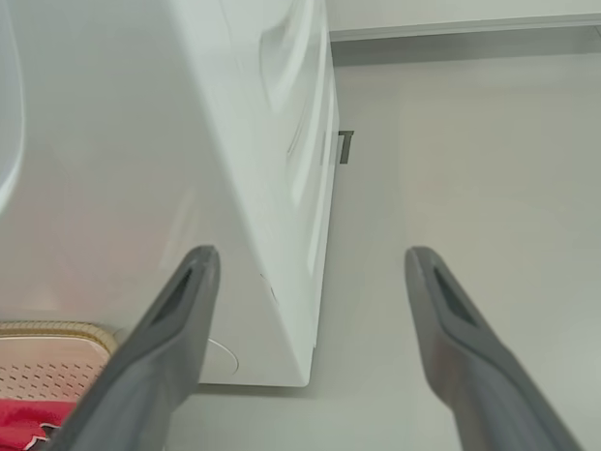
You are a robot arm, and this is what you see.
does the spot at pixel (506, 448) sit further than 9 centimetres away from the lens No
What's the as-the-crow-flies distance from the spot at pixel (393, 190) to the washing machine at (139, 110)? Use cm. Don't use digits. Forty-one centimetres
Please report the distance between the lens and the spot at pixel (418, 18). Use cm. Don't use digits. Seventy centimetres
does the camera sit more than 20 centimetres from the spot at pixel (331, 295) Yes
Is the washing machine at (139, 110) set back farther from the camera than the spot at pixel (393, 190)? No
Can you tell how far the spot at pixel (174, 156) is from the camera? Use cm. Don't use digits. Twenty-one centimetres
